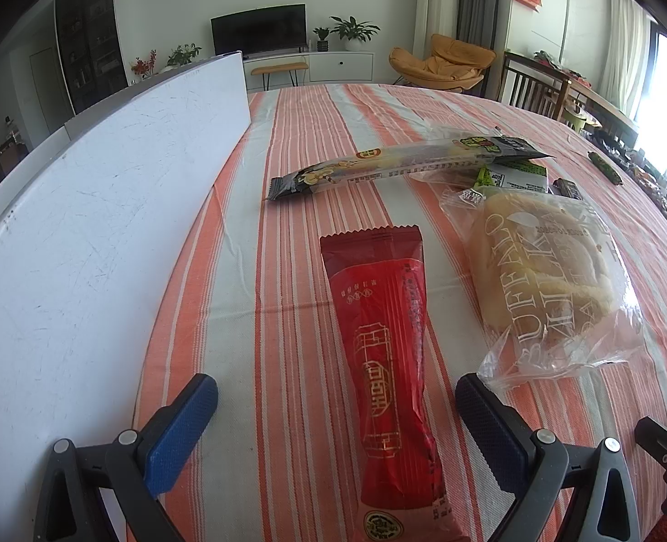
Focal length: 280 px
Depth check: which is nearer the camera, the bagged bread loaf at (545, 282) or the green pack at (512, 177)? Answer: The bagged bread loaf
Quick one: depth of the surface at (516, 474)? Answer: 5.0 cm
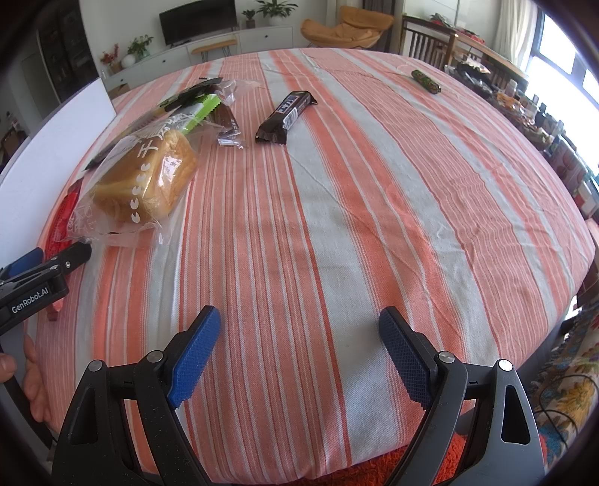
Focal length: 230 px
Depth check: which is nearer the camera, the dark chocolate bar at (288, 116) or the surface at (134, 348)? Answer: The surface at (134, 348)
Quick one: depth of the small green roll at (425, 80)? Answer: 28.9 cm
